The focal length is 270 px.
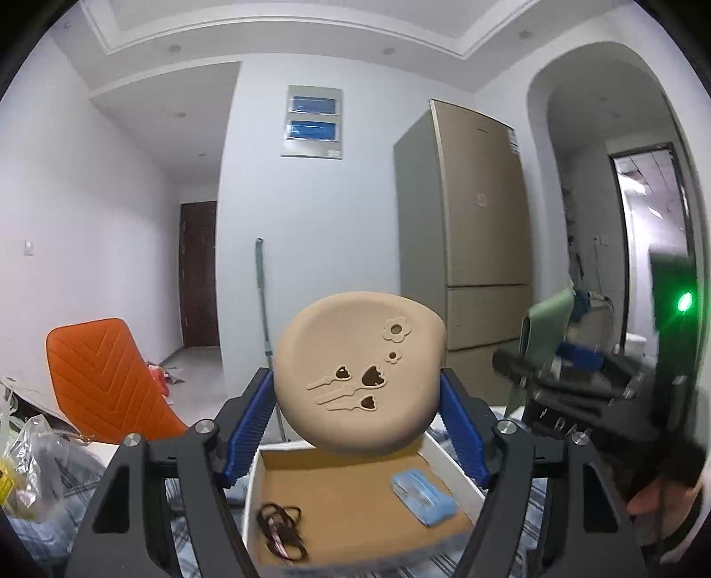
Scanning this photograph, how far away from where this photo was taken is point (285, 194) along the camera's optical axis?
4.188ft

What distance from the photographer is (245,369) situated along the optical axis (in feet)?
4.19

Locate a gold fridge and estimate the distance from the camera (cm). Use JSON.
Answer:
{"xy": [471, 222], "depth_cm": 98.9}

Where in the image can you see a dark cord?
[282,529]

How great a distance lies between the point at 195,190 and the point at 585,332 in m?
4.81

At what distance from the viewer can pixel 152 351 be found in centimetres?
246.7

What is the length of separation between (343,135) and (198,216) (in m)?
3.06

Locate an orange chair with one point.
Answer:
(107, 383)

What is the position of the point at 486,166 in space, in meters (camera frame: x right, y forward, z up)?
(0.576, 0.995, 0.587)

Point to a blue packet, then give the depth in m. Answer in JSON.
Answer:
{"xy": [422, 491], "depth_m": 0.243}

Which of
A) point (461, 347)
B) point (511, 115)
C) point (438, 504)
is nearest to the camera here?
point (438, 504)

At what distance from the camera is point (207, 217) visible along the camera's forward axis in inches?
134.80

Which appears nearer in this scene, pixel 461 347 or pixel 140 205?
pixel 461 347

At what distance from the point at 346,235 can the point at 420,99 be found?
1123 mm

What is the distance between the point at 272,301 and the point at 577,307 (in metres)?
1.84

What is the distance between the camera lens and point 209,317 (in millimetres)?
3523

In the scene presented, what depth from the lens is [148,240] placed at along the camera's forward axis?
242.8cm

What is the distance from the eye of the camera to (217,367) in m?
2.83

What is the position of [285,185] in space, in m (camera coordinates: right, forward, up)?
(-0.353, 1.273, 0.581)

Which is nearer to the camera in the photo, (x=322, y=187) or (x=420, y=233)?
(x=420, y=233)

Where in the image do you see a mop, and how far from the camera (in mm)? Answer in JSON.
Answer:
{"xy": [263, 311], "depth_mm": 1278}

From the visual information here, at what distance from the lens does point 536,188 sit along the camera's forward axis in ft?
4.07

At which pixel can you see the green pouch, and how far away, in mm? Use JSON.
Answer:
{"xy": [545, 329], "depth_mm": 155}
